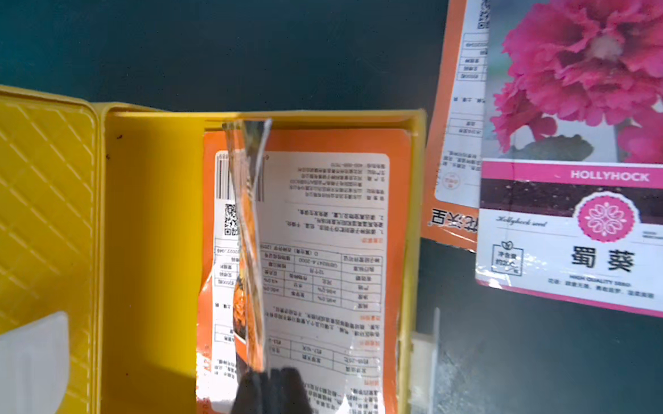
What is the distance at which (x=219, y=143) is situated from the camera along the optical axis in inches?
7.60

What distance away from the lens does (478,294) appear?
25.6 cm

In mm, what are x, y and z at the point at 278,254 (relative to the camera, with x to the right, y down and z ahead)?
(-26, 21, 181)

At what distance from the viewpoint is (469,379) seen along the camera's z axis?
0.864 ft

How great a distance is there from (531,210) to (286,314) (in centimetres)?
14.8

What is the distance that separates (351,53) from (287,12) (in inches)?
2.27

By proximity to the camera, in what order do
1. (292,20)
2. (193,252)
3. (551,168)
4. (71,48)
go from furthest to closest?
(71,48) → (292,20) → (551,168) → (193,252)

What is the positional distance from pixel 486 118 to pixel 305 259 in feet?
0.45

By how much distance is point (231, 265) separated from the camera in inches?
7.72

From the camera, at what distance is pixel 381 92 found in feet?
0.85

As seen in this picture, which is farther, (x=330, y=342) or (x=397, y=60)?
(x=397, y=60)

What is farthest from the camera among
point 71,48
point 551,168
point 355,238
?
point 71,48

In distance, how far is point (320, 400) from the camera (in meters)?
0.18

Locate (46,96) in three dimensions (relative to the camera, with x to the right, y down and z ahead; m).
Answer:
(-0.104, -0.038, 0.121)

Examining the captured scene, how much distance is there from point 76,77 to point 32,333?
0.32 metres

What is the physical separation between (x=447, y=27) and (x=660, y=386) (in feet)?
0.68

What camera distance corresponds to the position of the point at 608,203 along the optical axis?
0.23 meters

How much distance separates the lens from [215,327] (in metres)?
0.20

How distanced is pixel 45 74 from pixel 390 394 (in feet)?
1.40

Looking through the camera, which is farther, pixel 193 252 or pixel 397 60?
pixel 397 60

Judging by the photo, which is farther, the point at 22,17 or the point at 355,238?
the point at 22,17

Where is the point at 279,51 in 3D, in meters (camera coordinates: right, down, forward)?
(-0.039, -0.107, 0.275)

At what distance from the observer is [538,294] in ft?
0.80
